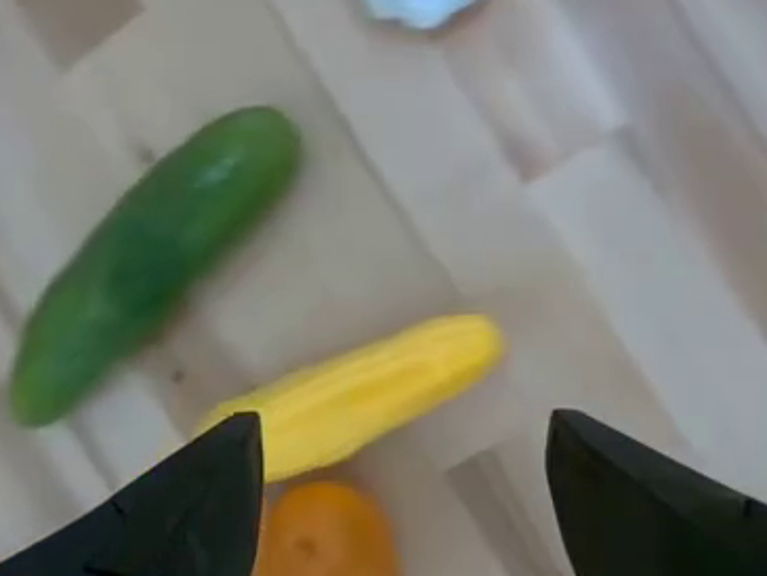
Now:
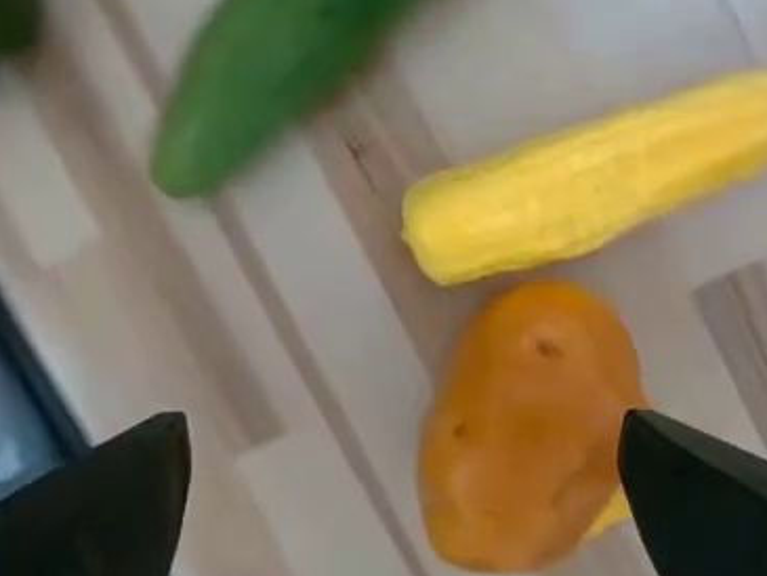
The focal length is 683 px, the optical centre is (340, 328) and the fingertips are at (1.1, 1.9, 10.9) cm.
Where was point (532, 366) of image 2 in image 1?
[297, 560]
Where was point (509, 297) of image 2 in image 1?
[284, 500]
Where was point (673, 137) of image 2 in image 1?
[393, 372]
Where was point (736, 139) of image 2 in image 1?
[439, 371]
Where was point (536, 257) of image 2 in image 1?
[298, 469]
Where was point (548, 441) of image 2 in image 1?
out of view
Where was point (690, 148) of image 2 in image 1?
[407, 379]
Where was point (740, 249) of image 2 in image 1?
[474, 440]
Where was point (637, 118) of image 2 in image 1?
[363, 360]
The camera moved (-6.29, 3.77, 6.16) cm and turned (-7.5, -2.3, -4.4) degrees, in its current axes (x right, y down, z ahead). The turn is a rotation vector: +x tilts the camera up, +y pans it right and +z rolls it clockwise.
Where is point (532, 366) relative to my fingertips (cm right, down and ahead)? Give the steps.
Match in image 1: (297, 560)
Lens distortion: small
Without the rotation = (297, 560) rotated by (7.5, 2.3, 4.4) degrees = (312, 461)
Parallax in x = 312 - 532 = -220 px
Pixels from centre = 312 - 340 = -28 px
Depth = (focal length · move right - pixels from centre · move ahead) / parallax = (683 · (-6.29) - (-28) · 6.16) / (-220) = (-4296.07 - (-172.48)) / (-220) = -4123.59 / (-220) = 18.7 cm
Right of the camera = (x - centre x) · depth / focal length = (532 - 340) · 18.7 / 683 = 5.3 cm
Down from the camera = (y - centre y) · depth / focal length = (366 - 328) · 18.7 / 683 = 1.0 cm
Offset = (right, down, depth) - fingertips = (5.3, 1.0, 18.7) - (1.1, 1.9, 10.9) = (4.2, -0.9, 7.8) cm
Would closing now pinch that exact spot? no
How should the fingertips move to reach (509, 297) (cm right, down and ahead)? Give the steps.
Match in image 1: (284, 500)
Lens distortion: small
Without the rotation = (284, 500) rotated by (7.5, 2.3, 4.4) degrees = (303, 404)
Parallax in x = 303 - 509 = -206 px
Pixels from centre = 303 - 340 = -37 px
Depth = (focal length · move right - pixels from centre · move ahead) / parallax = (683 · (-6.29) - (-37) · 6.16) / (-206) = (-4296.07 - (-227.92)) / (-206) = -4068.15 / (-206) = 19.7 cm
Right of the camera = (x - centre x) · depth / focal length = (509 - 340) · 19.7 / 683 = 4.9 cm
Down from the camera = (y - centre y) · depth / focal length = (297 - 328) · 19.7 / 683 = -0.9 cm
Offset = (right, down, depth) - fingertips = (4.9, -0.9, 19.7) - (1.1, 1.9, 10.9) = (3.8, -2.8, 8.8) cm
Would closing now pinch that exact spot? no
